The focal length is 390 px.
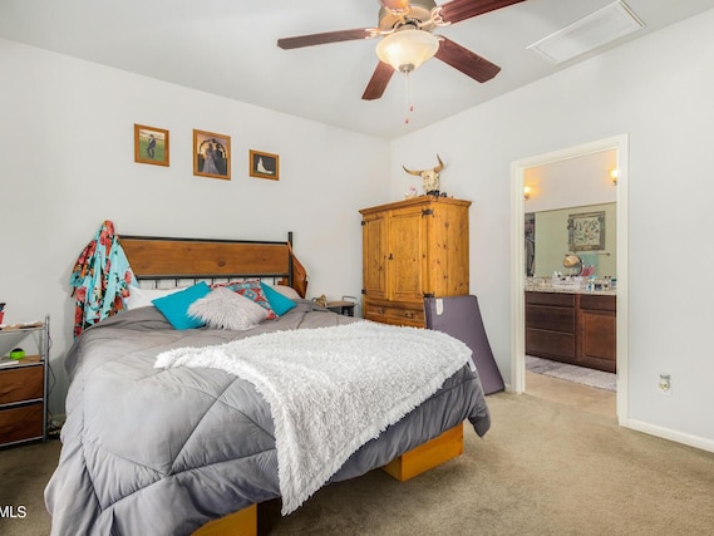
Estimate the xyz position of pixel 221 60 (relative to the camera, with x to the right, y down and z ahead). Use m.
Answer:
(-1.04, -1.59, 2.96)

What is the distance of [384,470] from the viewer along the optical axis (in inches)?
83.6

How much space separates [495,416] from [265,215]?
8.90 feet

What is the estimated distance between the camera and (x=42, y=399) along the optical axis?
2423mm

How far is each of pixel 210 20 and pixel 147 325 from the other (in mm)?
2014

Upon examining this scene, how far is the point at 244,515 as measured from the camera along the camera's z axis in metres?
1.47

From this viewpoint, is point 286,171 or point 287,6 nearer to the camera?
point 287,6

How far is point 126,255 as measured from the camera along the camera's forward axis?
303 centimetres

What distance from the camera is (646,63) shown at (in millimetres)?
2824

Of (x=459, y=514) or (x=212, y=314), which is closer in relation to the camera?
(x=459, y=514)

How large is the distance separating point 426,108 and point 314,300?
7.31 feet

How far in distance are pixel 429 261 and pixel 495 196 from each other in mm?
883

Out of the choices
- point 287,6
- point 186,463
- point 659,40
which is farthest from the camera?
point 659,40

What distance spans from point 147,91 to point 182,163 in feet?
2.07

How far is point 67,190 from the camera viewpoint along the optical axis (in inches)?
113

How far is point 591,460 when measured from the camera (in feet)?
7.82

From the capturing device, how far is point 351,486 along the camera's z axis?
2.01 meters

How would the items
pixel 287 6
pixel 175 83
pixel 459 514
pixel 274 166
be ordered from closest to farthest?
pixel 459 514, pixel 287 6, pixel 175 83, pixel 274 166

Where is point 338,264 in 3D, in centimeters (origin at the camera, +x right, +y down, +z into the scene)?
(-22, -4, 444)

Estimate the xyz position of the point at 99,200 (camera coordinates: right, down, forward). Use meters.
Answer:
(-2.03, -0.53, 3.00)

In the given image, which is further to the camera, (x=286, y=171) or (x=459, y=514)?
(x=286, y=171)

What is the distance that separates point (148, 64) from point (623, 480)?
4193 mm

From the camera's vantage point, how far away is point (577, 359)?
14.8ft
